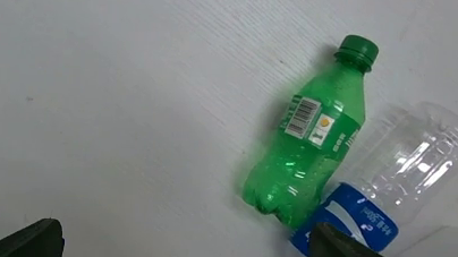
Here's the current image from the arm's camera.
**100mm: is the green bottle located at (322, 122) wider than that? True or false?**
false

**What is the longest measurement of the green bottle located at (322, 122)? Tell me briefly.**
Roughly 156mm at its longest.

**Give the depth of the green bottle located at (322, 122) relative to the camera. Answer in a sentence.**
It's 333mm away.

